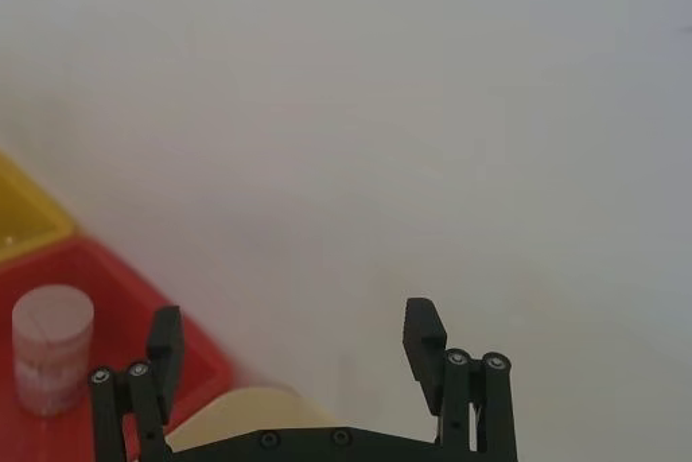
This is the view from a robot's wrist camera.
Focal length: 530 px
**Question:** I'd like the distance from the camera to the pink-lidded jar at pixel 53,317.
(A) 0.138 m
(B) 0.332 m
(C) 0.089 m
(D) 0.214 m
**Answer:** (B)

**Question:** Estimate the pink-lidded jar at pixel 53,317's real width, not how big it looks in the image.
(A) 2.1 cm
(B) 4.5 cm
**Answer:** (B)

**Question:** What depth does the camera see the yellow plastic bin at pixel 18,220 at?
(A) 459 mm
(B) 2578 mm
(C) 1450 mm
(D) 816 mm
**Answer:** (A)

